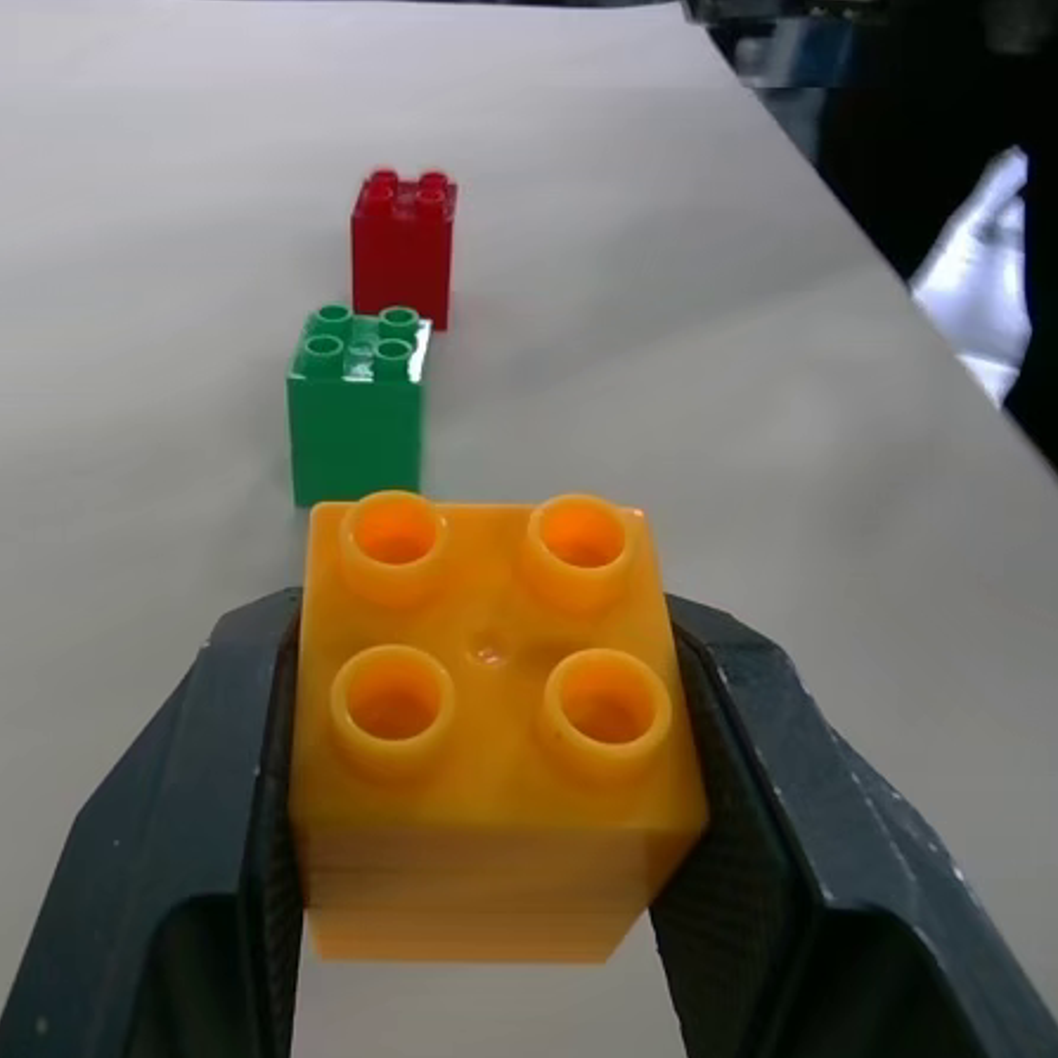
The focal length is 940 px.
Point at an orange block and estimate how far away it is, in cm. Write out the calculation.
Pixel: (500, 803)
Edge pixels: (295, 724), (690, 730)
Size in the image = √((690 - 295)² + (730 - 724)²) = 395 px
Actual size ≈ 3.2 cm
Distance from the camera = focal length × actual size / size in the image = 940 × 3.2 / 395 = 7.6 cm
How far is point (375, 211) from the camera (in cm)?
27.6
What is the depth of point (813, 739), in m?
0.069
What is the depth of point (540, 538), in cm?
8.2
